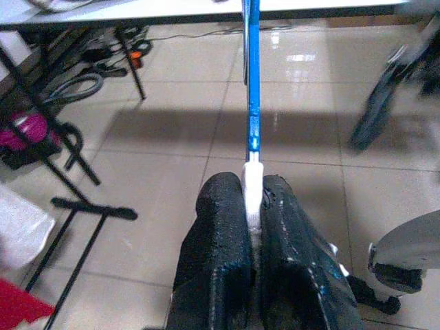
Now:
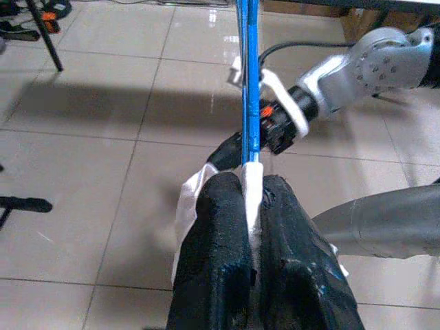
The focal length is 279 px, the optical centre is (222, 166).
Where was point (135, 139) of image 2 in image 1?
[207, 156]
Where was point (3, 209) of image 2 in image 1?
[100, 216]
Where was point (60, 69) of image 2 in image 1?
[143, 98]
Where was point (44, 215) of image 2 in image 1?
[130, 222]
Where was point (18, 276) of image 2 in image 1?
[111, 274]
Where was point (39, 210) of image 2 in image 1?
[127, 218]
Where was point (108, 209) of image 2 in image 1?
[184, 219]
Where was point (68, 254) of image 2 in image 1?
[150, 257]
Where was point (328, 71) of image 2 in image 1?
moved
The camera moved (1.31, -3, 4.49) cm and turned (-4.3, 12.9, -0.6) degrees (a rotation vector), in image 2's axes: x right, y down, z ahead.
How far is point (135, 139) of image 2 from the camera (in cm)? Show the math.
In image 1: (207, 156)
Lens distortion: small
Without the rotation = (207, 156) rotated by (4.3, -12.9, 0.6) degrees = (142, 134)
Disparity in x = 142 - 135 = 7 px, too small to triangulate
Depth: about 114.7 cm
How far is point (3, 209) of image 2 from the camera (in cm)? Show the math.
In image 1: (100, 216)
Lens distortion: small
Without the rotation = (100, 216) rotated by (4.3, -12.9, 0.6) degrees = (17, 198)
Disparity in x = 17 - 3 = 14 px
Pixels from centre = 17 - 222 = -205 px
Depth = (focal length * move right - pixels from centre * move ahead) / disparity = (279 * 1.31 - (-205) * 4.49) / 14 = (365.49 - (-920.45)) / 14 = 1285.94 / 14 = 91.9 cm
